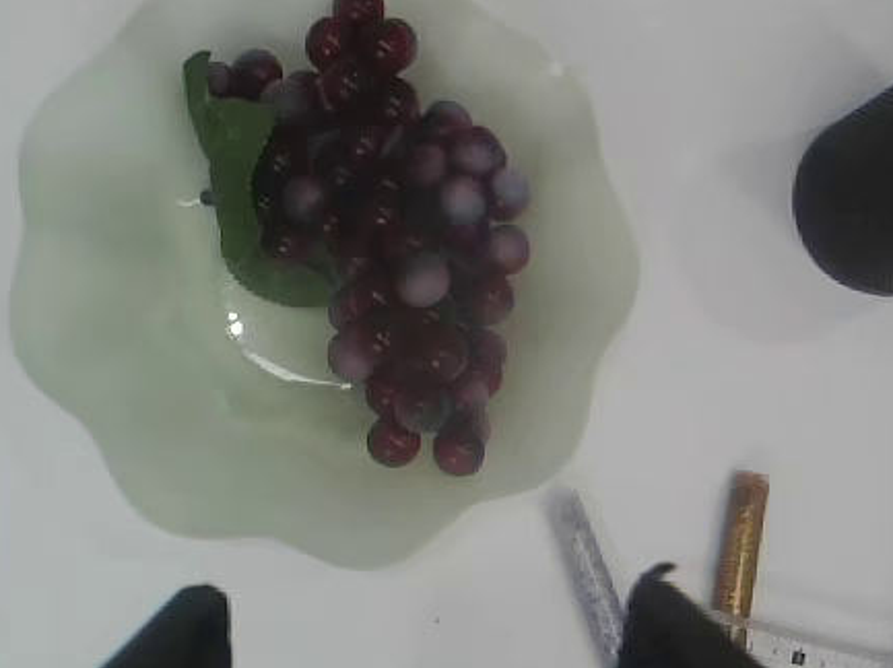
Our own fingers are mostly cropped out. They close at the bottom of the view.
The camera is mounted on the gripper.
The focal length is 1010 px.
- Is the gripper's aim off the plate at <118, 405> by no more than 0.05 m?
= No.
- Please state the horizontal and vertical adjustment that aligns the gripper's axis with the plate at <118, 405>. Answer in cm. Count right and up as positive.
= -10.4, -6.0
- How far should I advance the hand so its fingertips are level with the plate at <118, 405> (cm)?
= 22.7
